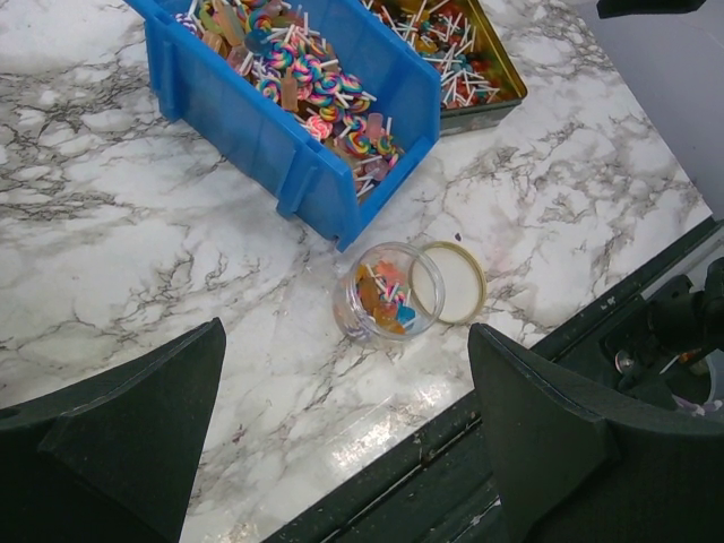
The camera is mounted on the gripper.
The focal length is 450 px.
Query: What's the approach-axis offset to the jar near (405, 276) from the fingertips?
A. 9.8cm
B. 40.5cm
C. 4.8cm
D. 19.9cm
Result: D
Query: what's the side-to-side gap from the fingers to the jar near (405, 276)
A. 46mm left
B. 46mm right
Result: B
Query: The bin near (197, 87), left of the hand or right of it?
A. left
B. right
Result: A
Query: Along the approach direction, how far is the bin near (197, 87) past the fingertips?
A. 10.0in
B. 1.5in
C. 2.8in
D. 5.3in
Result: A
